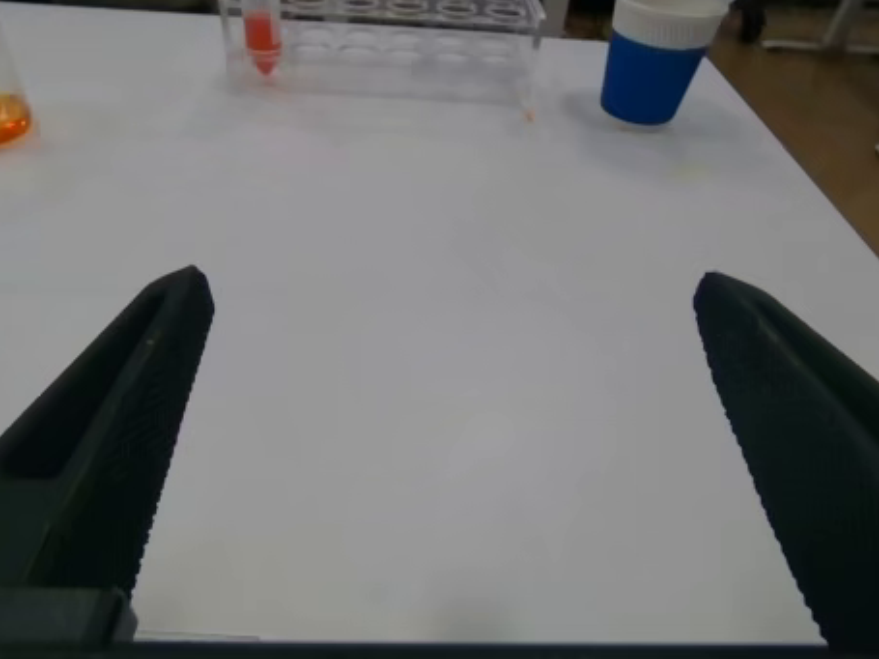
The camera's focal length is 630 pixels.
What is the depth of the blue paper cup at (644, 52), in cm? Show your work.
Real size ≈ 6.6 cm
Edges: (608, 47), (700, 61)
Size in the image = √((700 - 608)² + (61 - 47)²) = 93 px
Depth = focal length · real size / size in the image = 630 · 6.6 / 93 = 44.7 cm
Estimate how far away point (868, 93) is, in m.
2.436
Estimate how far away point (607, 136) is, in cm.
48.9
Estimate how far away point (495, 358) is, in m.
0.314
